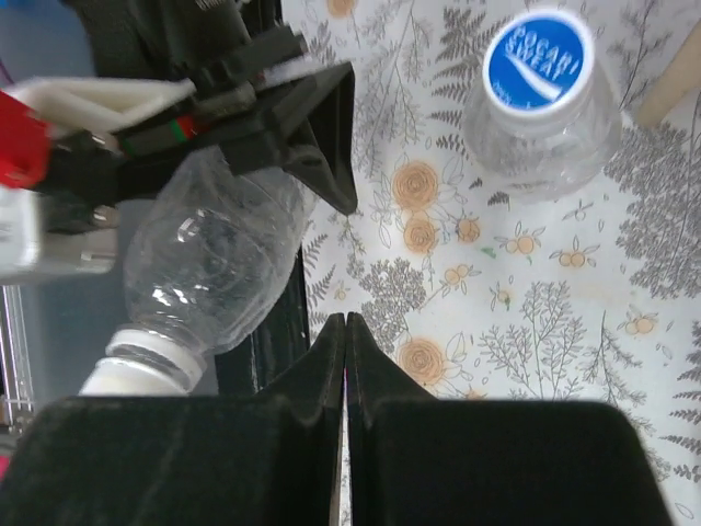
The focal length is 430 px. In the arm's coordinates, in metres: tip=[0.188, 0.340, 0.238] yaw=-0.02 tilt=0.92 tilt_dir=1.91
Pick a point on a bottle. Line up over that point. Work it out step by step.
Bottle: pixel (213, 252)
Spot straight below the gripper: (464, 283)
Gap right in the image ~ -0.041 m
Gap up in the image ~ 0.024 m
Image right, in the arm's axes = (cos(yaw), sin(yaw)) = (cos(-0.02), sin(-0.02)) = (1.000, -0.020)
Image up, in the arm's axes = (-sin(yaw), cos(yaw)) = (0.020, 1.000)
Move = gap right * image right + gap up * image up = -0.041 * (1.000, -0.020) + 0.024 * (0.020, 1.000) = (-0.041, 0.025) m
New position = tip + move = (0.188, 0.340) + (-0.041, 0.025) = (0.147, 0.365) m
Distance to move = sqrt((-0.041)**2 + 0.025**2) = 0.048 m
Lined up already (within 0.02 m)? 0.048 >= 0.02, so no
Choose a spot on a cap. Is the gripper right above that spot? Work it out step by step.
Cap: pixel (539, 60)
Spot straight below the gripper: (464, 283)
Gap right in the image ~ 0.060 m
Gap up in the image ~ 0.076 m
Image right, in the arm's axes = (cos(yaw), sin(yaw)) = (cos(-0.02), sin(-0.02)) = (1.000, -0.020)
Image up, in the arm's axes = (-sin(yaw), cos(yaw)) = (0.020, 1.000)
Move = gap right * image right + gap up * image up = 0.060 * (1.000, -0.020) + 0.076 * (0.020, 1.000) = (0.062, 0.075) m
New position = tip + move = (0.188, 0.340) + (0.062, 0.075) = (0.250, 0.415) m
Distance to move = sqrt(0.062**2 + 0.075**2) = 0.097 m
Lined up (within 0.02 m)? 0.097 >= 0.02, so no
